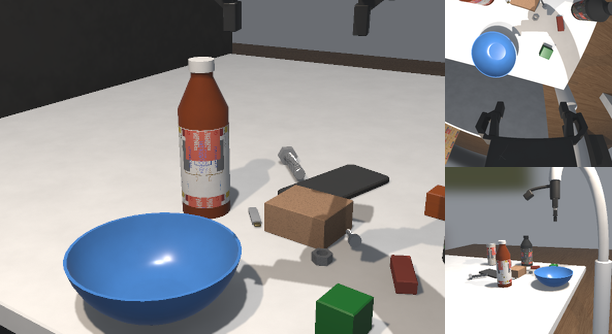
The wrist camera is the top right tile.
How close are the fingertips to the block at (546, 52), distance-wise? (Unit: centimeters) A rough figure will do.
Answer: Roughly 22 centimeters
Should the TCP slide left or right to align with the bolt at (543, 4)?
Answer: Right
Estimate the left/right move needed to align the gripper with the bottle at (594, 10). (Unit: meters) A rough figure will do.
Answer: Right 0.14 meters
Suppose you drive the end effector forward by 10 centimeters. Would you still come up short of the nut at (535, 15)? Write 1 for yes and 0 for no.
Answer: 1
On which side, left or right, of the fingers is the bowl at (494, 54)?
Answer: Left
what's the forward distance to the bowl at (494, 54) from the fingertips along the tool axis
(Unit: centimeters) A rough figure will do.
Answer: Roughly 25 centimeters
